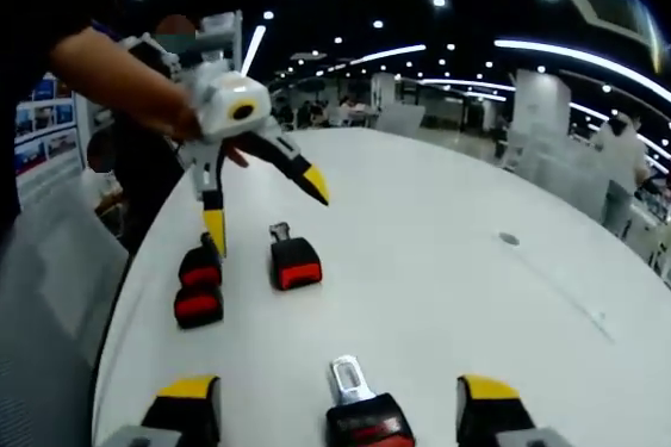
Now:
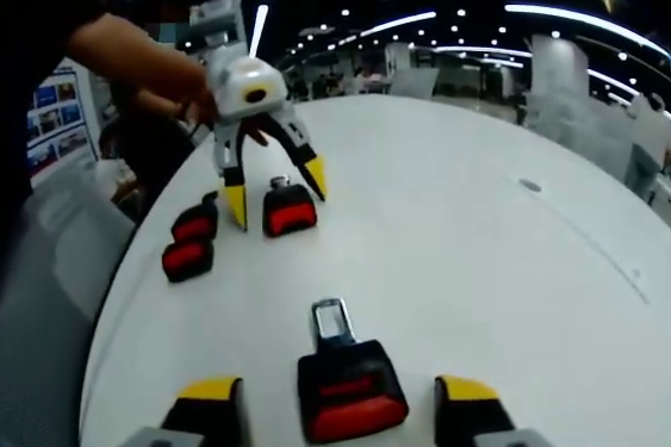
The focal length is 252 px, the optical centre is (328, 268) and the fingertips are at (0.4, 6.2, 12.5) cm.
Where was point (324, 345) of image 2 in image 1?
[344, 397]
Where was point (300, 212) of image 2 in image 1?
[308, 270]
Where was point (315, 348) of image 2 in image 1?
[333, 399]
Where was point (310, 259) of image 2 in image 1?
[319, 315]
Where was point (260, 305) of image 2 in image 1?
[277, 358]
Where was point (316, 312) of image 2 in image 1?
[334, 369]
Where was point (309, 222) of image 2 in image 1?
[315, 278]
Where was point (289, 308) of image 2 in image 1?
[305, 362]
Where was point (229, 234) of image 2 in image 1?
[236, 282]
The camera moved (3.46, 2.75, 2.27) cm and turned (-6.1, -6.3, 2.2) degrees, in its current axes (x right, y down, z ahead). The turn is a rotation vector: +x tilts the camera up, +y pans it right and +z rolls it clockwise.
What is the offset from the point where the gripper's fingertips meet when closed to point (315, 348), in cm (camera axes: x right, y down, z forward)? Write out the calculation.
Match in image 1: (333, 399)
Lens distortion: small
Corrected for the turn = (333, 399) rotated by (6.1, 6.3, -2.2) degrees = (364, 367)
Shift in x = 364 − 315 = 49 px
Pixels from centre = 364 − 328 = 36 px
Depth = (focal length × move right − pixels from centre × move ahead) ÷ shift = (252 × 3.46 − 36 × 2.27) ÷ 49 = (871.92 − 81.72) ÷ 49 = 790.2 ÷ 49 = 16.1 cm
Right of the camera ≈ -0.9 cm
Down from the camera ≈ 5.3 cm
From the fingertips = (right, down, depth) − fingertips = (-0.9, 5.3, 16.1) − (0.4, 6.2, 12.5) = (-1.3, -0.9, 3.6) cm
Between the fingers? no
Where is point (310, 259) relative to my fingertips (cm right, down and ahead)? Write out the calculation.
Match in image 1: (319, 315)
Lens distortion: small
Corrected for the turn = (319, 315) rotated by (6.1, 6.3, -2.2) degrees = (348, 288)
Shift in x = 348 − 310 = 38 px
Pixels from centre = 348 − 328 = 20 px
Depth = (focal length × move right − pixels from centre × move ahead) ÷ shift = (252 × 3.46 − 20 × 2.27) ÷ 38 = (871.92 − 45.4) ÷ 38 = 826.52 ÷ 38 = 21.8 cm
Right of the camera = (x − centre x) × depth ÷ focal length = (310 − 328) × 21.8 ÷ 252 = -1.6 cm
Down from the camera = (y − centre y) × depth ÷ focal length = (259 − 268) × 21.8 ÷ 252 = -0.8 cm
From the fingertips = (right, down, depth) − fingertips = (-1.6, -0.8, 21.8) − (0.4, 6.2, 12.5) = (-2.0, -7.0, 9.3) cm
Between the fingers? no
